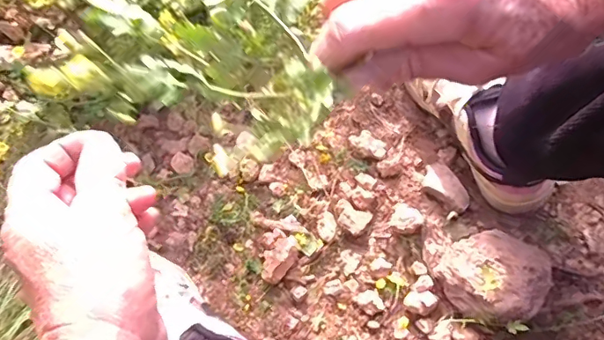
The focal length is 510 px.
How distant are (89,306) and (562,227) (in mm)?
525

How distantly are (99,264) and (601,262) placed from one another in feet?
1.763

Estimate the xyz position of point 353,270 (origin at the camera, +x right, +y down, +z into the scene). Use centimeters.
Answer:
(5.7, 11.2, 56.9)

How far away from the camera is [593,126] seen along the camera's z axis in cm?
35.8

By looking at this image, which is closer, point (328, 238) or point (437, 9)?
point (437, 9)

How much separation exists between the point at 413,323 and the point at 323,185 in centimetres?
18.2

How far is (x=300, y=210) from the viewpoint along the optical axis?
594 mm

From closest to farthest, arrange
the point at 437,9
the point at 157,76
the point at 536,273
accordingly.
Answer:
1. the point at 437,9
2. the point at 157,76
3. the point at 536,273

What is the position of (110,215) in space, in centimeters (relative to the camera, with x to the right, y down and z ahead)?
(-8.2, 1.9, 21.9)

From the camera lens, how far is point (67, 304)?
19.3 centimetres

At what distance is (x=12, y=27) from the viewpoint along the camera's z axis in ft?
2.222

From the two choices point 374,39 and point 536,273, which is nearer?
point 374,39

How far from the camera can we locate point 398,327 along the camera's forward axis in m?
0.555

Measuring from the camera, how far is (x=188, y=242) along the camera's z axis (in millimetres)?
582

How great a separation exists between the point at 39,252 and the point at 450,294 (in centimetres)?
43.1

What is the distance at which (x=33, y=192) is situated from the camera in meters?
0.236

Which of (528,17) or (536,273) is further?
(536,273)

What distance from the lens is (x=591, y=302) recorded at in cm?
54.6

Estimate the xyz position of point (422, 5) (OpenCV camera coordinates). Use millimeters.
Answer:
(43, -58, 182)

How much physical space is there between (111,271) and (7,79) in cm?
53.8

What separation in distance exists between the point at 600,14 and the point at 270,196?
44.1 cm

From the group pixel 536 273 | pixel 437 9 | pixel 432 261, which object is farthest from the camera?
pixel 432 261

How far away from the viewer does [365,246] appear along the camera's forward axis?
0.578m
